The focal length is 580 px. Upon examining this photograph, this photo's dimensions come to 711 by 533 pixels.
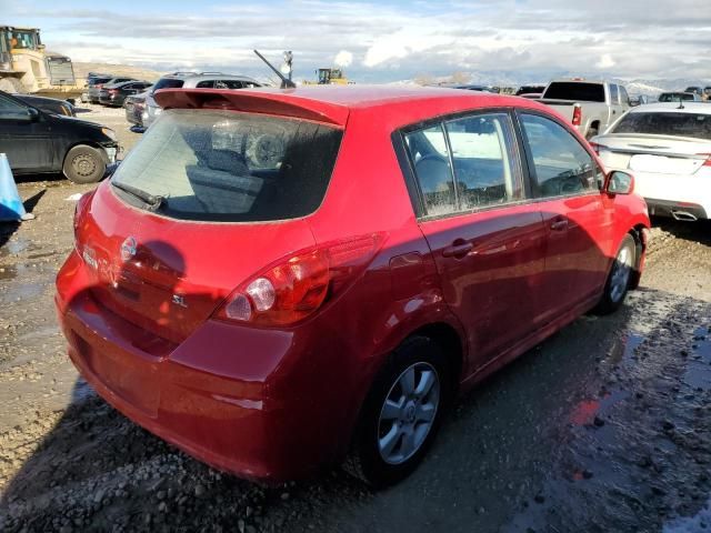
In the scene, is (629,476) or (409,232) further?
(629,476)

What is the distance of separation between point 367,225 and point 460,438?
1.44 metres

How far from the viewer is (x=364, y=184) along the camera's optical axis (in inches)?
92.0

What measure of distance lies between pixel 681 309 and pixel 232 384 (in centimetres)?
441

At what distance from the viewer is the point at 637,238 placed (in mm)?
4883

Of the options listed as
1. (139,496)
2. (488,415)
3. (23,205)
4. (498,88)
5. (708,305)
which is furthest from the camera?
(498,88)

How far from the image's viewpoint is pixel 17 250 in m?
6.14

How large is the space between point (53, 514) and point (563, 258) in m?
3.01

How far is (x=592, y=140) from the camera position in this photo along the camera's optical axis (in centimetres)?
778

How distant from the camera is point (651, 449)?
122 inches

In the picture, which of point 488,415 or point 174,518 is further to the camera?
point 488,415

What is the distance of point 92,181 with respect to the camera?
9922 mm

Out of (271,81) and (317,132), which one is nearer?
(317,132)

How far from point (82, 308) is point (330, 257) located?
49.8 inches

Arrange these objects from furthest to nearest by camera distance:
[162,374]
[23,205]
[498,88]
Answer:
[498,88] → [23,205] → [162,374]

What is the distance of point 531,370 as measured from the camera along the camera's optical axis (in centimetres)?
387

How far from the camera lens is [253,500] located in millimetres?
2584

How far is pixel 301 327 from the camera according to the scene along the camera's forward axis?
2.06 meters

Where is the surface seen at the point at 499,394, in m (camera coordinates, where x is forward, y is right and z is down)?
(3.55, 0.88, 0.78)

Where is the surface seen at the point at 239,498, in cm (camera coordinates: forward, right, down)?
(260, -52, 103)

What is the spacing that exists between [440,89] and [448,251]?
1.12 metres

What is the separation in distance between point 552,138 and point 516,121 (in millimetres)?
477

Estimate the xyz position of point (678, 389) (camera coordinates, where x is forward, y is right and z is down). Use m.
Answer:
(3.72, 2.06, 0.78)
